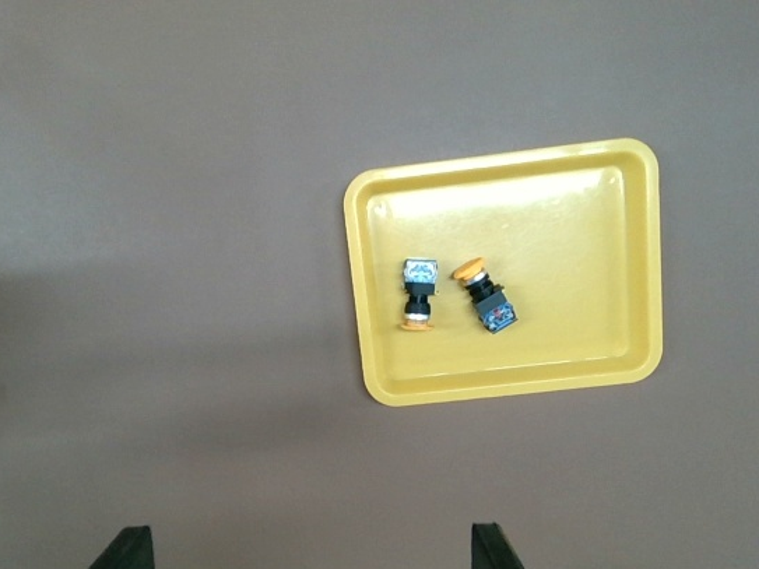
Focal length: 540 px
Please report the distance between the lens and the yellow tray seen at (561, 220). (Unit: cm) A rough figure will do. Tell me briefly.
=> Looks like 61 centimetres.
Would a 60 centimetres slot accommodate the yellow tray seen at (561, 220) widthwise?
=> yes
